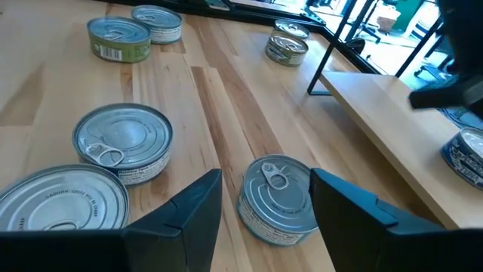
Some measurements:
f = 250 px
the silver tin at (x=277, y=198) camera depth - 228 mm.
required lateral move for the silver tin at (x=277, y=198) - Right.
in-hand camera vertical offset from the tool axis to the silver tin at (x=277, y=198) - Down 78 mm.
